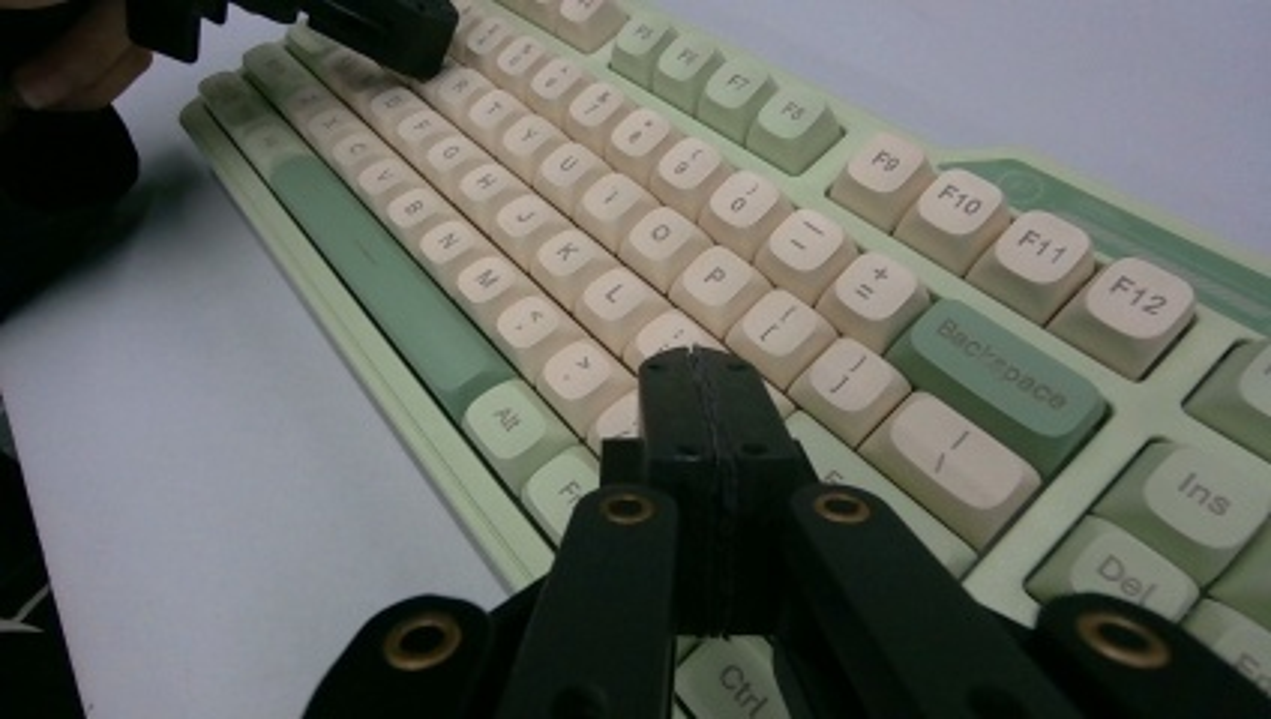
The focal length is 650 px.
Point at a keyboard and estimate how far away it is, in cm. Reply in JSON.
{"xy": [562, 211], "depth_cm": 17.6}
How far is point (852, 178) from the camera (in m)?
0.15
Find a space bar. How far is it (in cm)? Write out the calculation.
Position in the image: (451, 358)
Opposite edges: (360, 302), (409, 258)
Span in the image = √((409 - 360)² + (302 - 258)²) = 66 px
Actual span ≈ 1.7 cm
Depth = focal length · actual span / span in the image = 650 · 1.7 / 66 = 16.7 cm
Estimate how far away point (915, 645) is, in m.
0.05
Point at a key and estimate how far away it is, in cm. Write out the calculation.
Position in the image: (1131, 310)
Opposite edges: (1093, 353), (1166, 270)
Span in the image = √((1166 - 1093)² + (353 - 270)²) = 111 px
Actual span ≈ 1.9 cm
Depth = focal length · actual span / span in the image = 650 · 1.9 / 111 = 11.1 cm
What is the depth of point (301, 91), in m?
0.22
